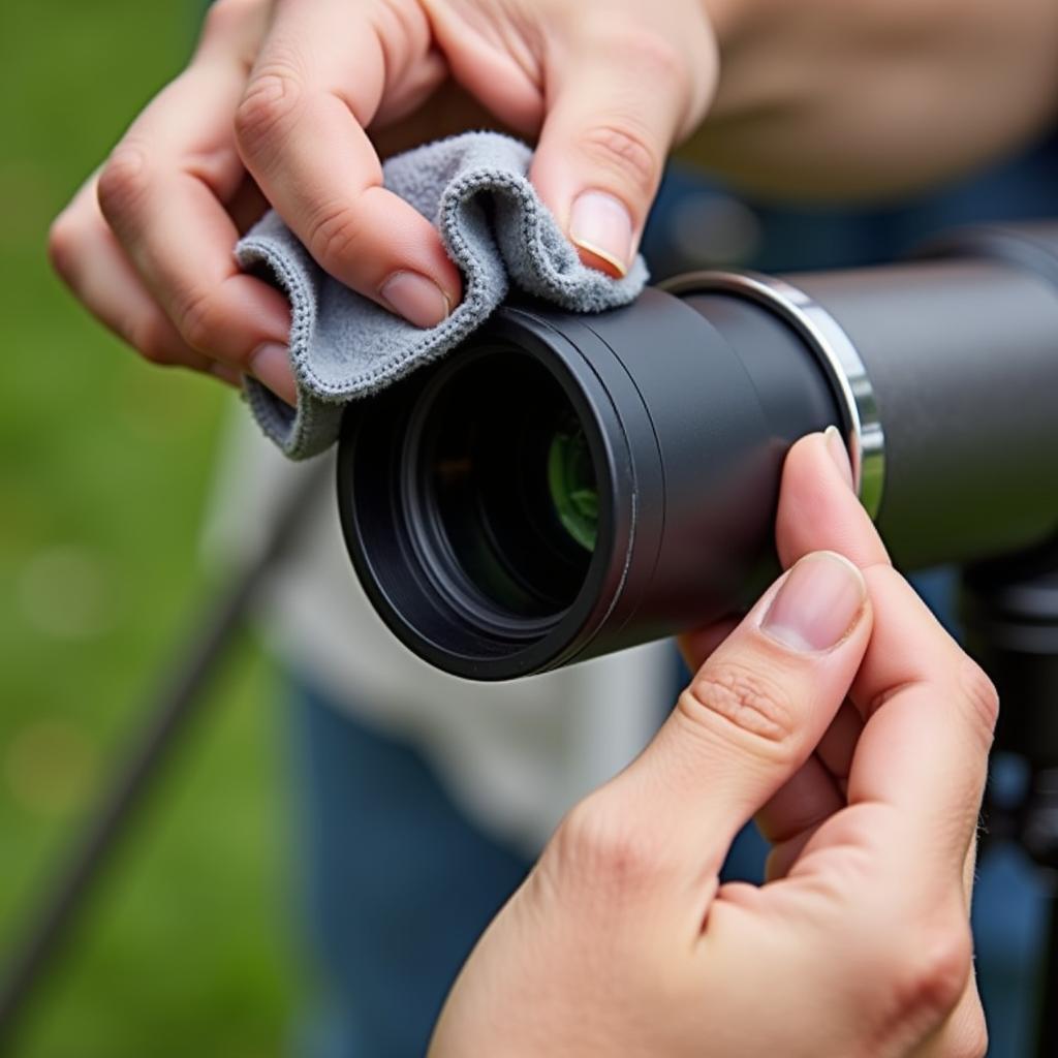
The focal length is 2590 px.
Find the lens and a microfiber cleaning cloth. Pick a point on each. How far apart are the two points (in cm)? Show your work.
Lens: pixel (505, 488), depth ≈ 49.6 cm
Microfiber cleaning cloth: pixel (389, 342), depth ≈ 45.5 cm
Difference across the image ≈ 3.2 cm
Depth difference = 49.6 - 45.5 = 4.1 cm
Total distance = √(difference across the image² + depth difference²) = √(3.2² + 4.1²) = 5.2 cm
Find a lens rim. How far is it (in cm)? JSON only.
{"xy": [424, 597], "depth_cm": 47.5}
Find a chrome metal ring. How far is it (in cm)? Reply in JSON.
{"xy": [829, 360], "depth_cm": 46.8}
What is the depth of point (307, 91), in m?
0.469
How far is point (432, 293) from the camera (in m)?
0.449
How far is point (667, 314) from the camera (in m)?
0.460
